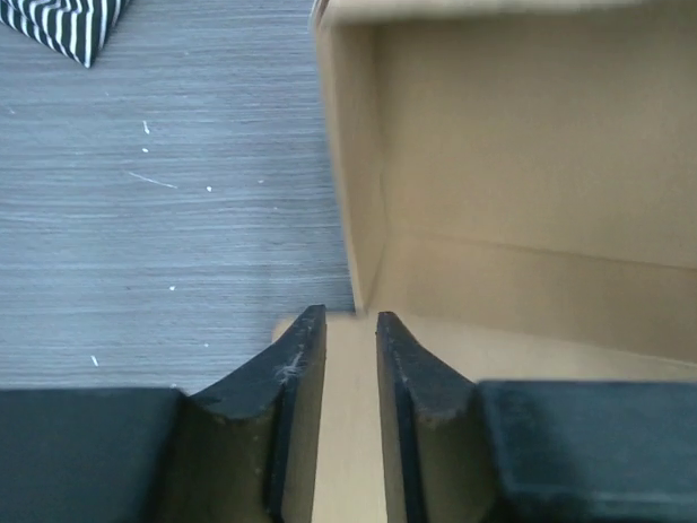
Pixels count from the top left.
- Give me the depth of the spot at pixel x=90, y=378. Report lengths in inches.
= 11.5
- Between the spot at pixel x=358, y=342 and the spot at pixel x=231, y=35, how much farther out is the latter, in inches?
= 1.7
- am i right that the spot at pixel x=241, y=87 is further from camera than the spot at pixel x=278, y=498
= yes
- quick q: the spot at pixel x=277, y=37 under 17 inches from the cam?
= yes
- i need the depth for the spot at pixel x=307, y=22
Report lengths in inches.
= 12.9
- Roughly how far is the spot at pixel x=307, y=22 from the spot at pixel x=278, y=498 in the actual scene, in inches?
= 13.2
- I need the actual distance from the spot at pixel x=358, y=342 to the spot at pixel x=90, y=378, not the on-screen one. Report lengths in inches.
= 7.1
